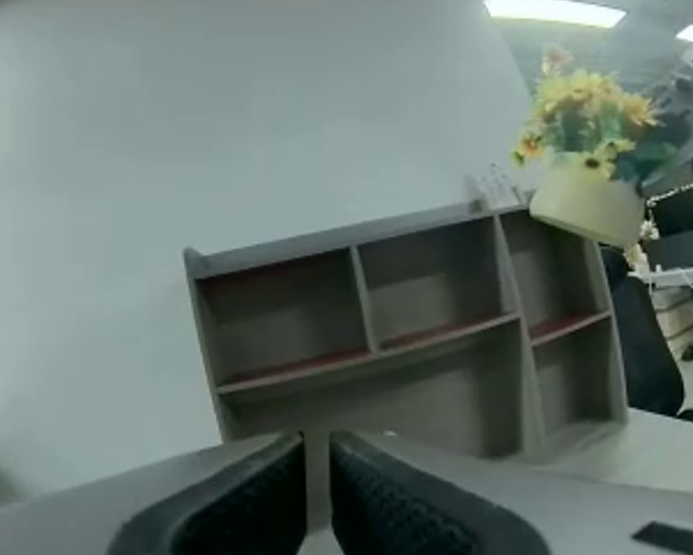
In camera coordinates, the surface at (28, 143) has a depth of 66.0 centimetres.
As far as I can tell, the surface at (160, 217) is 67.3 centimetres from the camera.
As far as I can tell, the surface at (203, 37) is 67.7 centimetres from the camera.
The distance from the surface at (160, 217) to the surface at (590, 224) is 74.3 centimetres.
